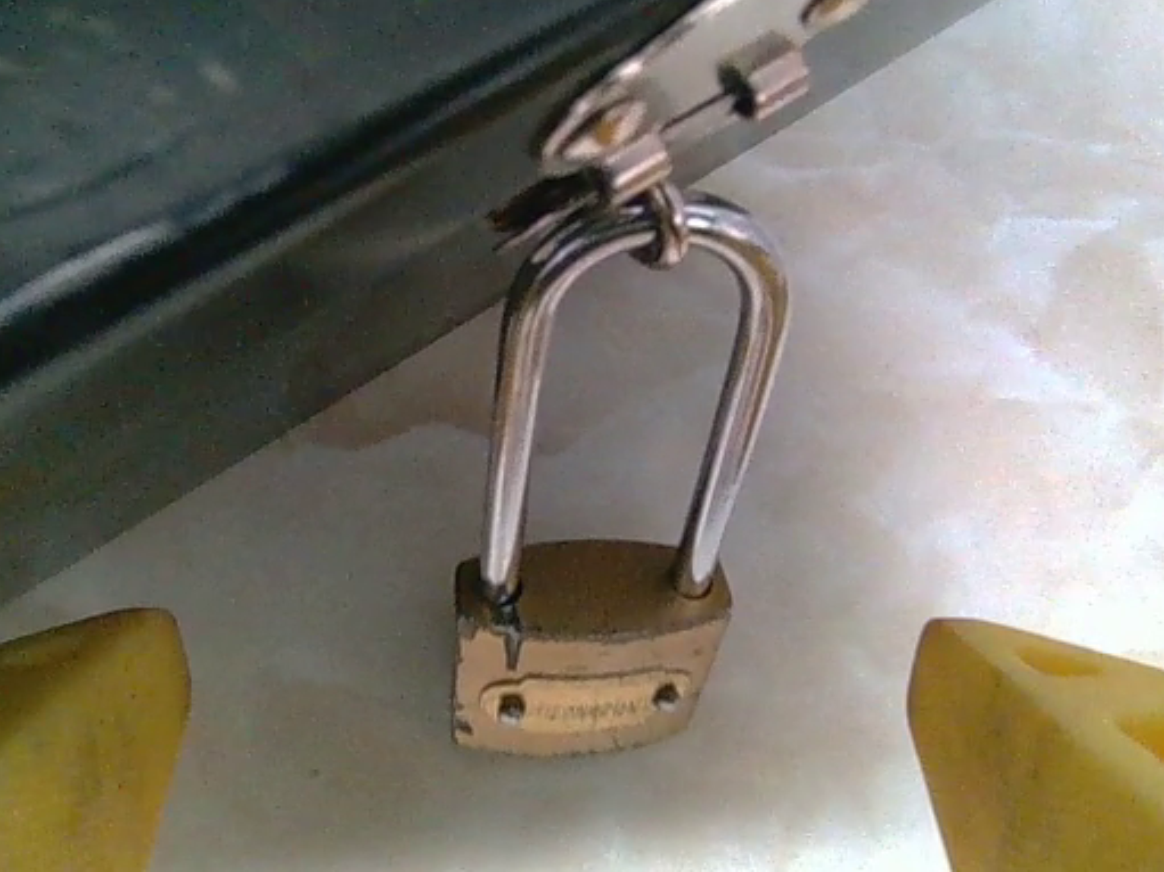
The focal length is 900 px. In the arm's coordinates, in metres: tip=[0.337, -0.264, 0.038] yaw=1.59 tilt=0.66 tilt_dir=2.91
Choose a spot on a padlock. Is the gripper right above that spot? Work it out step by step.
Padlock: pixel (591, 650)
Spot straight below the gripper: (547, 658)
Offset right in the picture ≈ 0.005 m
Offset up in the picture ≈ 0.001 m
Picture right, in the arm's axes = (cos(yaw), sin(yaw)) = (cos(1.59), sin(1.59)) = (-0.019, 1.000)
Picture up, in the arm's axes = (-sin(yaw), cos(yaw)) = (-1.000, -0.019)
Move = offset right * picture right + offset up * picture up = 0.005 * (-0.019, 1.000) + 0.001 * (-1.000, -0.019) = (-0.001, 0.005) m
Goal = tip + move = (0.337, -0.264) + (-0.001, 0.005) = (0.336, -0.259) m
Length of the move = sqrt((-0.001)^2 + 0.005^2) = 0.005 m
Lined up (within 0.02 m)? 0.005 < 0.02, so yes
